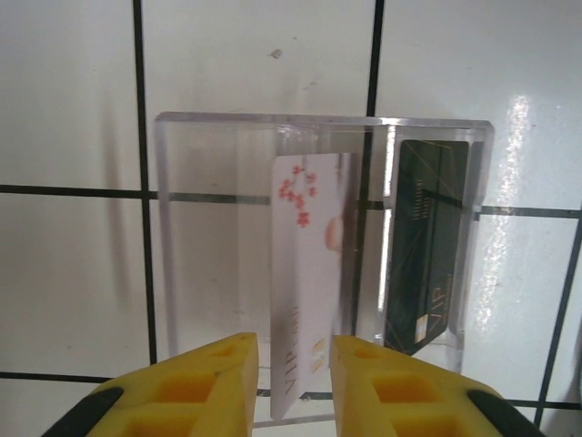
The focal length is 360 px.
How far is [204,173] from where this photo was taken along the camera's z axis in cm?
16.2

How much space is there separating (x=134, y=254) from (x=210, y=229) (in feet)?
0.130

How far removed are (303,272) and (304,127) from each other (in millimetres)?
68

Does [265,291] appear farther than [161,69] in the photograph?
Yes

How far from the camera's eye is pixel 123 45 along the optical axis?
0.151m

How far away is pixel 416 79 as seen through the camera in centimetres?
15.1

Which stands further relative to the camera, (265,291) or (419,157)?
(265,291)

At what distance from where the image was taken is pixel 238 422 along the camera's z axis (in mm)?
68

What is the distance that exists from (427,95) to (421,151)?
1.83 inches

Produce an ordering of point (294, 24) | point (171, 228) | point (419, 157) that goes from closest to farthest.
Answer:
point (419, 157)
point (294, 24)
point (171, 228)

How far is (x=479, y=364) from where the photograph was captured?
0.588ft

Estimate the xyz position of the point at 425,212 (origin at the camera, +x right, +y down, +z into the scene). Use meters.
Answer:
(0.049, -0.003, 0.130)

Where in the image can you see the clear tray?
(210,228)

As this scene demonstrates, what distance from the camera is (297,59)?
5.93 inches

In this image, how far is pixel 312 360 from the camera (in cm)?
13.1

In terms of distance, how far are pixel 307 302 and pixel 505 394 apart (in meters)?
0.134

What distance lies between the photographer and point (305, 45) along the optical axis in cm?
14.9

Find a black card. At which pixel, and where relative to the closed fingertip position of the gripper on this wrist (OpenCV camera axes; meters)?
(426, 247), offset (0.050, -0.024, 0.041)

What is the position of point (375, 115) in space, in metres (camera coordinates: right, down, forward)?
(0.037, -0.045, 0.155)

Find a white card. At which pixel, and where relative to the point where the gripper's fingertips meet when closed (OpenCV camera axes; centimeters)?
(309,274), offset (0.6, -1.6, 2.9)
